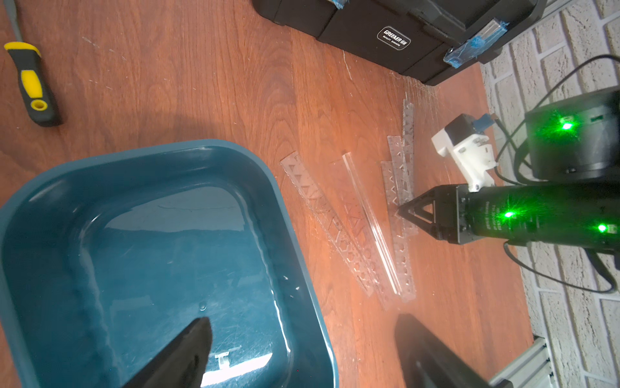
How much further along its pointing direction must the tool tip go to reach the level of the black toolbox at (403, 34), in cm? Looks like 31.5 cm.
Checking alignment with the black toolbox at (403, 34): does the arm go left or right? Right, that's it.
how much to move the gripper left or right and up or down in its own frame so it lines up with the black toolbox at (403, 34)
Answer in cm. The gripper should go 14.2 cm right and 14.5 cm up.
